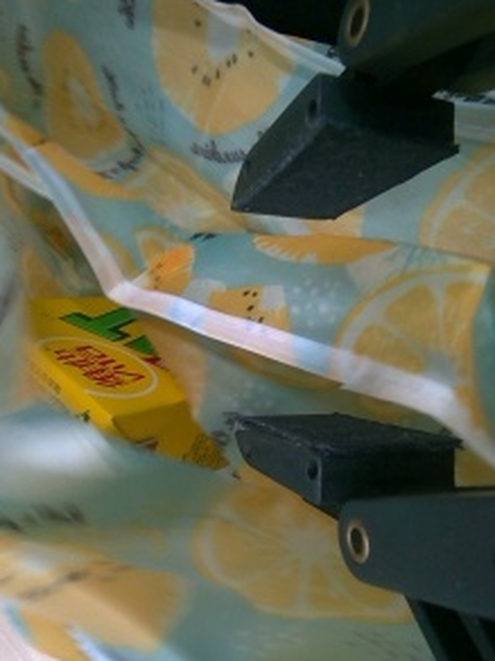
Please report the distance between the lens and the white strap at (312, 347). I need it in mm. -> 112
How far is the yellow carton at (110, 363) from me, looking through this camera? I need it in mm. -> 137
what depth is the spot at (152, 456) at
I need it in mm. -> 123
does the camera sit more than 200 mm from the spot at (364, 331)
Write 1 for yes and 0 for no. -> 0
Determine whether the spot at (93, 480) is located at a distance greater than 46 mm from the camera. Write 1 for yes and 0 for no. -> 1
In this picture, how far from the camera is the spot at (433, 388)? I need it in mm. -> 105
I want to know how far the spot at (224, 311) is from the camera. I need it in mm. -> 123
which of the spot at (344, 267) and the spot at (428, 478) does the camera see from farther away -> spot at (344, 267)
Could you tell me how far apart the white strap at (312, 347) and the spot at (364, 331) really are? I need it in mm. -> 12
